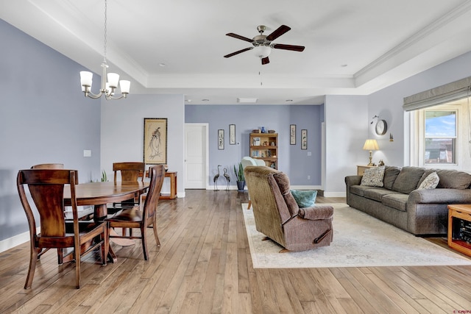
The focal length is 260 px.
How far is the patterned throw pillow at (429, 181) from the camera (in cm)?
360.4
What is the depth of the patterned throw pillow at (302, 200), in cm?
283.6
